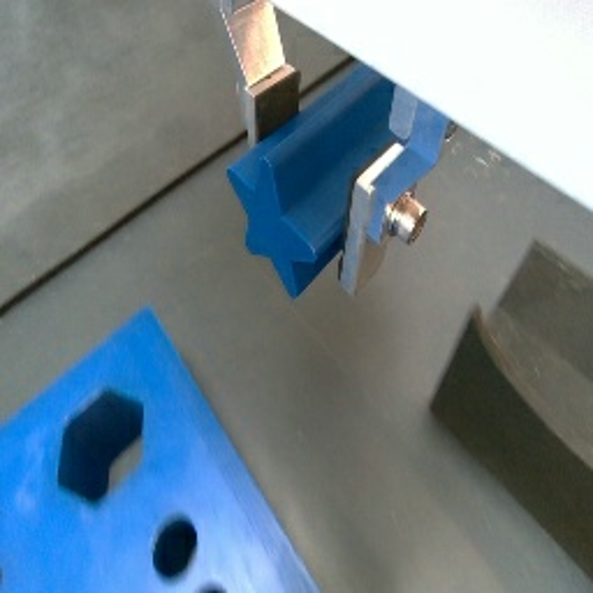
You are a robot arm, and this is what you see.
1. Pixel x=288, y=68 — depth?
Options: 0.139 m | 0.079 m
0.139 m
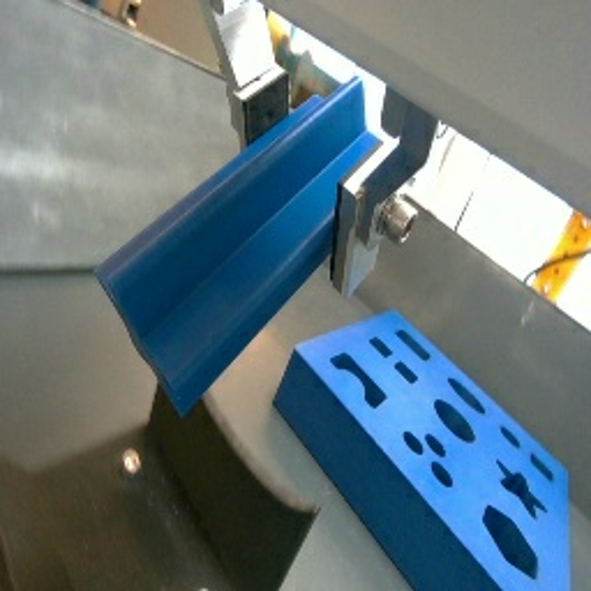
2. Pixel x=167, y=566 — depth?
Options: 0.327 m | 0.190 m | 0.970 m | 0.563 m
0.190 m
